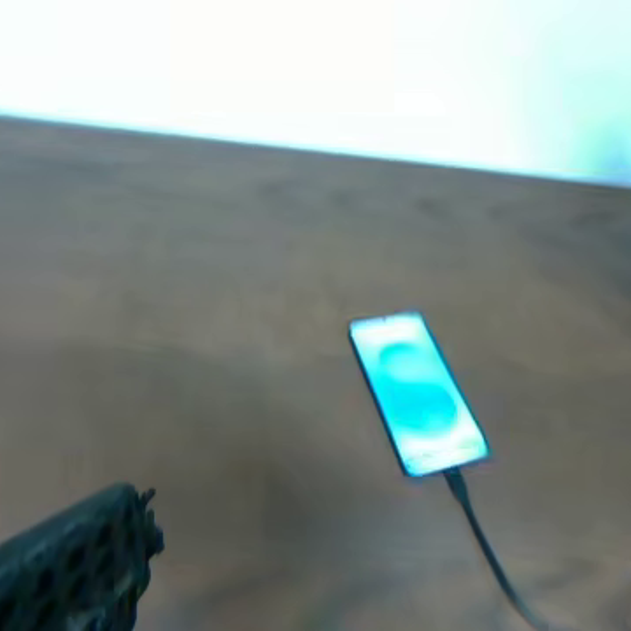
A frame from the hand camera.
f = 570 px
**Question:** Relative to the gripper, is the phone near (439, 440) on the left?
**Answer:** no

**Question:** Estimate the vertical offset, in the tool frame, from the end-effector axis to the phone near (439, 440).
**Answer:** down: 219 millimeters

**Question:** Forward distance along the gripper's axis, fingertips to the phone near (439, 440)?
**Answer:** 297 millimeters

